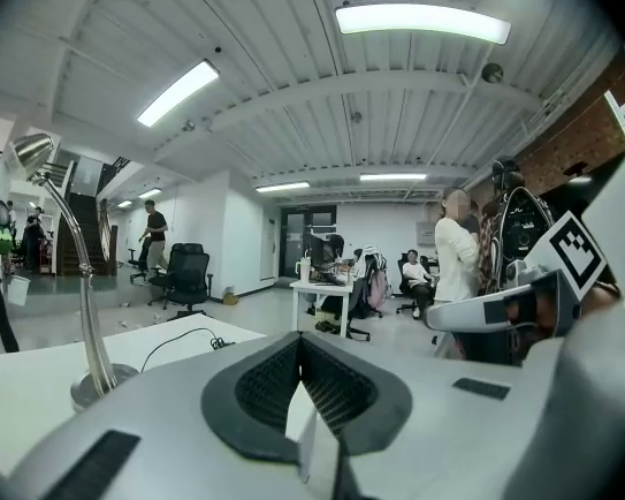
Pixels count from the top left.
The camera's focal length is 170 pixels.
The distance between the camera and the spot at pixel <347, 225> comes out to 4.8 m.
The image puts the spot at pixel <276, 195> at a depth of 4.7 m.
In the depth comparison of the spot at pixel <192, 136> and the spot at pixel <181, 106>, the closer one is the spot at pixel <181, 106>.
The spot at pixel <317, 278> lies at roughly 1.9 m from the camera.
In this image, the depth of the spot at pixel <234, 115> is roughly 1.7 m.
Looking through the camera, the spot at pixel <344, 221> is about 4.9 m away.
